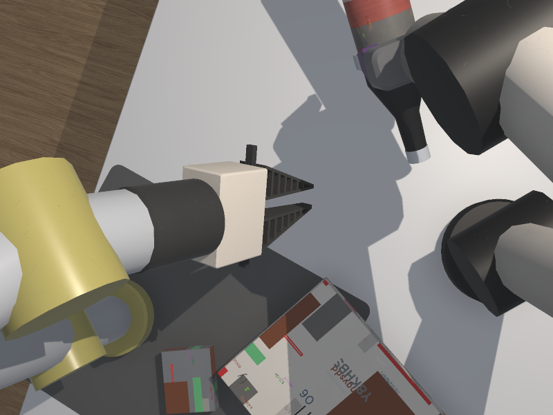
whether the spot at pixel <30, 261> is farther from the viewer than the box seen at <190, 380>
(Y/N) N
Depth reading at the spot at pixel <441, 257> (cm)? Leave out the unit. 78.2
Camera distance of the spot at pixel <23, 49> (cm)? Leave out the unit. 170.0
Depth to the spot at pixel <388, 360>, please. [cm] Leave out the unit. 72.4
Quick one: depth of the spot at pixel <38, 259> (cm)? Leave out the unit. 33.0
